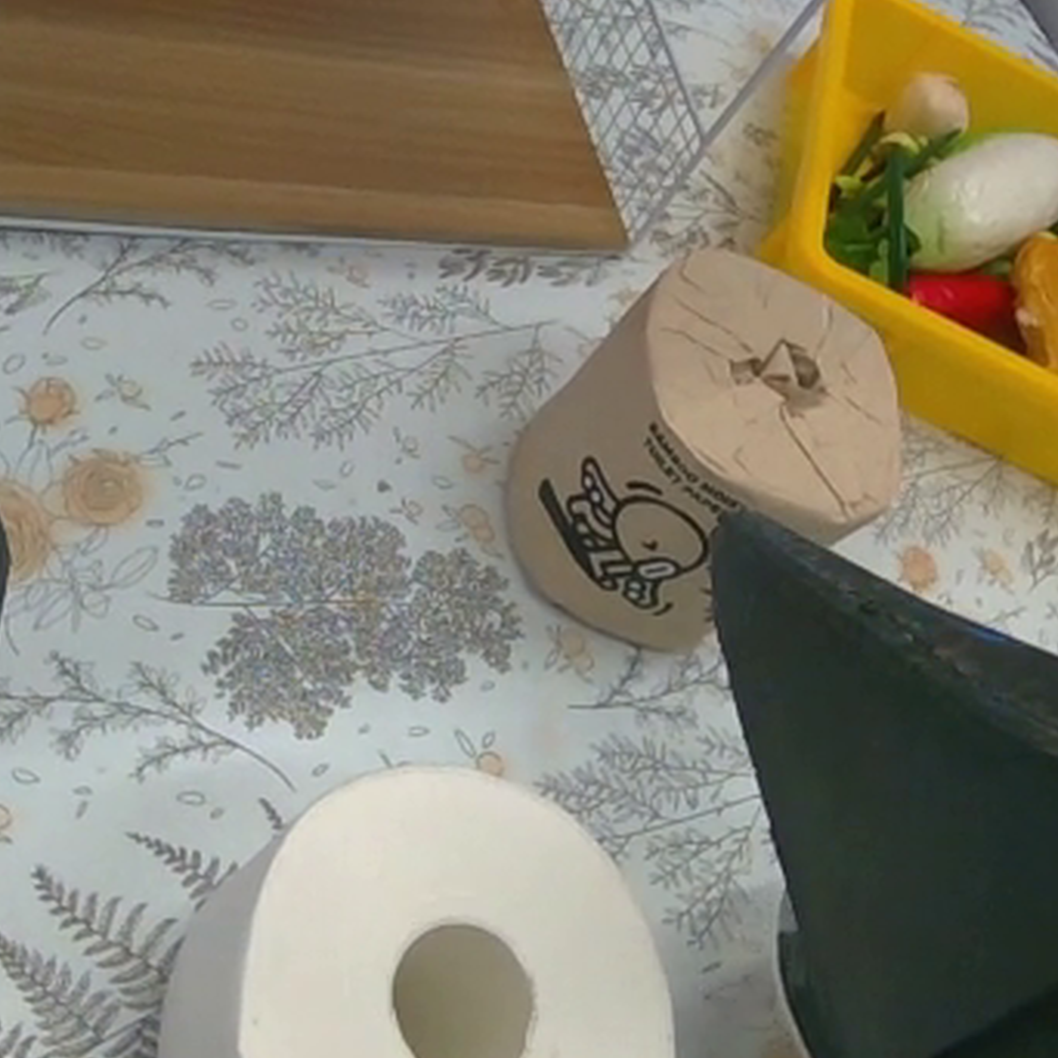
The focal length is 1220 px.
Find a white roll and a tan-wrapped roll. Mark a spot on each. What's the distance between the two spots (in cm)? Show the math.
White roll: pixel (434, 954), depth ≈ 28.8 cm
Tan-wrapped roll: pixel (737, 388), depth ≈ 39.6 cm
Offset in the image plane ≈ 17.1 cm
Depth offset = 39.6 − 28.8 = 10.8 cm
Straight-line distance = √(offset in the image plane² + depth offset²) = √(17.1² + 10.8²) = 20.2 cm
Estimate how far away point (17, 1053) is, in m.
0.328
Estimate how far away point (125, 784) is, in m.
0.375
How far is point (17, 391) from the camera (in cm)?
43.5
